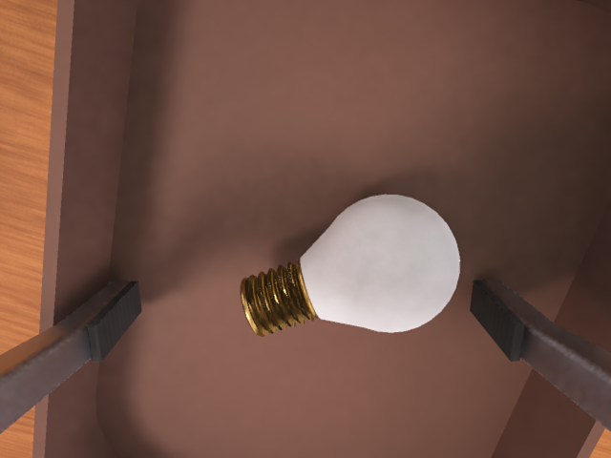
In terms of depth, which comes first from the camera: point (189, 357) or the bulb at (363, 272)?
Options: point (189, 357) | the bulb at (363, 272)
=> the bulb at (363, 272)
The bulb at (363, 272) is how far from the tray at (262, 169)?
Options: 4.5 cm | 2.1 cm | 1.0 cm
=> 4.5 cm
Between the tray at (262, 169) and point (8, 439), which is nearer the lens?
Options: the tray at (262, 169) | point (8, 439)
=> the tray at (262, 169)
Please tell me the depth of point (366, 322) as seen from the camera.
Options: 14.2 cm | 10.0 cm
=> 10.0 cm
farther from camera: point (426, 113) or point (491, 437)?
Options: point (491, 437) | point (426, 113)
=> point (491, 437)
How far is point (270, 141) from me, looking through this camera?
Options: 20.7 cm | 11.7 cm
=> 11.7 cm
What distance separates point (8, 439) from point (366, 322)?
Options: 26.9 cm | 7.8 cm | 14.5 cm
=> 14.5 cm
